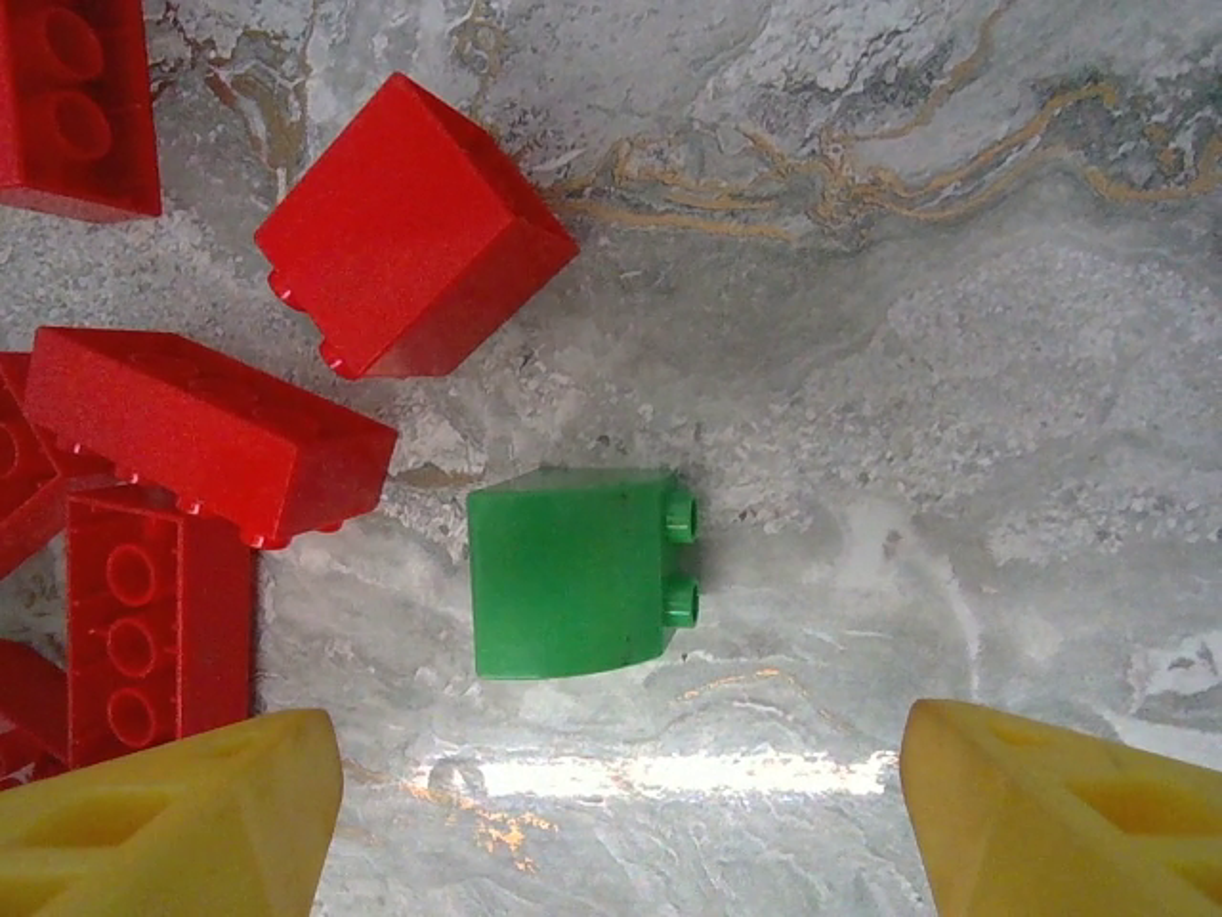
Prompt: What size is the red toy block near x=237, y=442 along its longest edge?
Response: 7.0 cm

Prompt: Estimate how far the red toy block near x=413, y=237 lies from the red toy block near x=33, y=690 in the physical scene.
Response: 15.7 cm

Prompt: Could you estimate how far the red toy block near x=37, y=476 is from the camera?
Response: 16.4 cm

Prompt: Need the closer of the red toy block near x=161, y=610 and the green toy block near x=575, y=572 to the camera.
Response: the green toy block

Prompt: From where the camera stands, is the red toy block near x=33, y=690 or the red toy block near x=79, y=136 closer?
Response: the red toy block near x=79, y=136

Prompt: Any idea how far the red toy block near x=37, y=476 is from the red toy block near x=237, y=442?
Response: 7.0 cm

